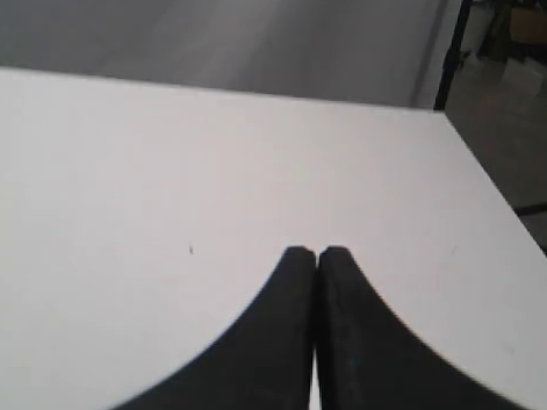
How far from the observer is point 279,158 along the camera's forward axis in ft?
1.894

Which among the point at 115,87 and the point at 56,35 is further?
the point at 56,35

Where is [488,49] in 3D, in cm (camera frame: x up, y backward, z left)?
(103.4, -368.1, -142.9)

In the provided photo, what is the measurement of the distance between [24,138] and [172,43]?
67.2cm

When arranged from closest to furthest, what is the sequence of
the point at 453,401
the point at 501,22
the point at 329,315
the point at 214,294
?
the point at 453,401
the point at 329,315
the point at 214,294
the point at 501,22

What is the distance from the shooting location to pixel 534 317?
16.78 inches

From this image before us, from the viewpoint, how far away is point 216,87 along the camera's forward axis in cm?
122.0

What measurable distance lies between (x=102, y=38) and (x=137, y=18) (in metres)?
0.081

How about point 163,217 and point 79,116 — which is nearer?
point 163,217

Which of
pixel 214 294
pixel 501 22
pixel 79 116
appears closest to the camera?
pixel 214 294

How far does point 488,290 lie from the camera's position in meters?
0.446

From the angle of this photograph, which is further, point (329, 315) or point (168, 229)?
point (168, 229)

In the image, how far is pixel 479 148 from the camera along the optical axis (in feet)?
8.189

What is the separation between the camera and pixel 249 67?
47.56 inches

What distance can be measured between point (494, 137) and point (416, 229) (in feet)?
7.627

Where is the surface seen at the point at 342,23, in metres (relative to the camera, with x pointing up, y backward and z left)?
(0.385, -1.186, -0.145)

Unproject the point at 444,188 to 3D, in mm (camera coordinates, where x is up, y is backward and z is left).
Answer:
(16, -569, -172)

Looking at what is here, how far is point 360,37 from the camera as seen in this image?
120.6cm

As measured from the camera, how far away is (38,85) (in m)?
0.643

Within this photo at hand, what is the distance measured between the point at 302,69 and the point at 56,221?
2.825 ft

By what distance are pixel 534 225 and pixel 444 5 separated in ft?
3.444

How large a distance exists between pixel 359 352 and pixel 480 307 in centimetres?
38.5

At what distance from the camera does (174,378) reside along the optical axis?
7.1 centimetres
